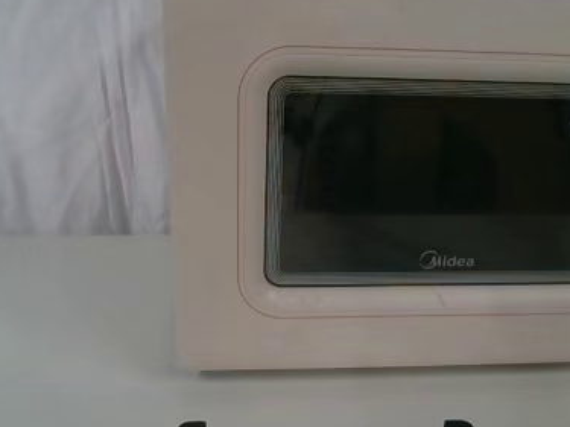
The door @ column 453, row 181 appears at a camera distance of 35.2 centimeters.
The point at column 283, row 303 appears at a camera distance of 36.3 centimeters.
The point at column 119, row 295 appears at a camera distance of 50.2 centimeters.
The point at column 357, row 41 appears at a camera distance of 31.2 centimeters.
The point at column 148, row 211 appears at a camera distance of 68.9 centimeters.
